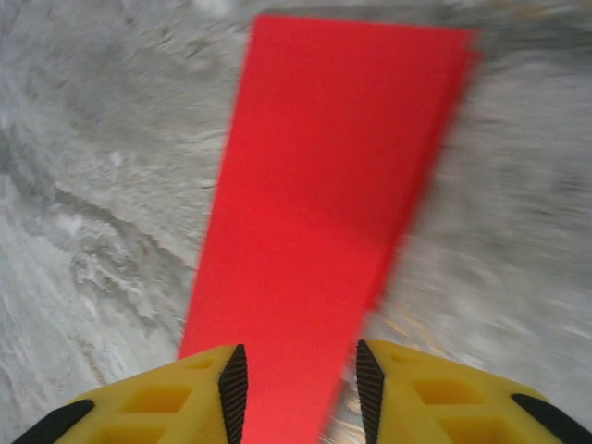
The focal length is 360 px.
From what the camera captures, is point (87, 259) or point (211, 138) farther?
point (87, 259)

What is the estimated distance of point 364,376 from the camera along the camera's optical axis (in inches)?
3.34

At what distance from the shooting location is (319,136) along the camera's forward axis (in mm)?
142

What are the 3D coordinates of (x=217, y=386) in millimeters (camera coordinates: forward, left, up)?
(68, 15, -31)

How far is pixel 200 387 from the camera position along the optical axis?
2.69 inches

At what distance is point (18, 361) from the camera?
357mm

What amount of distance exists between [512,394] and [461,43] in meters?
0.10

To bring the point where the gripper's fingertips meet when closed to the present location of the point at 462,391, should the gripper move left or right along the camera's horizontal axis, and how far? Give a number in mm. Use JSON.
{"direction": "right", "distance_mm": 30}

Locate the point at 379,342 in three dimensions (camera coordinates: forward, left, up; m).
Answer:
(0.087, -0.020, -0.029)

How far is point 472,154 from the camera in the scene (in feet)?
0.39

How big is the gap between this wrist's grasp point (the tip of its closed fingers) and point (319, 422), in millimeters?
82

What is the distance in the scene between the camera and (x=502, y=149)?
0.12 meters

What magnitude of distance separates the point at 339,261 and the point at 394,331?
35mm

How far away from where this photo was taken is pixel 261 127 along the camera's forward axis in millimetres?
157

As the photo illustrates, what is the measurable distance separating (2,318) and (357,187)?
1.372 feet

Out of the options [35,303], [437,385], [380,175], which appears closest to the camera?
[437,385]

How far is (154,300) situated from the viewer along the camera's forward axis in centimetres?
22.3

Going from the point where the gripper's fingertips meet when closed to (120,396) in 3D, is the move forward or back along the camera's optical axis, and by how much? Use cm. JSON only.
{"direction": "back", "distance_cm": 2.8}

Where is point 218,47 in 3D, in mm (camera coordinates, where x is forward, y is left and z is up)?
(175, 38, 85)

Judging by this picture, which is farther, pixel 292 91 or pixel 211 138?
pixel 211 138

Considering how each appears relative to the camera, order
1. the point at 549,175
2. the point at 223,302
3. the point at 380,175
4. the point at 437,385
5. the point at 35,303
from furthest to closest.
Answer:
1. the point at 35,303
2. the point at 223,302
3. the point at 380,175
4. the point at 549,175
5. the point at 437,385

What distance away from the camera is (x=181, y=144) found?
0.642 ft

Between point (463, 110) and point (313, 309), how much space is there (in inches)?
3.70

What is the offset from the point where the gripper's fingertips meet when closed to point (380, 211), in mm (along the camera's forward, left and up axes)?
(38, -29, 39)

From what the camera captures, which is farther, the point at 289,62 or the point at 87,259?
the point at 87,259

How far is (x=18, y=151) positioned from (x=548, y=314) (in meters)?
0.39

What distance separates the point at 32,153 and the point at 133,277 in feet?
0.52
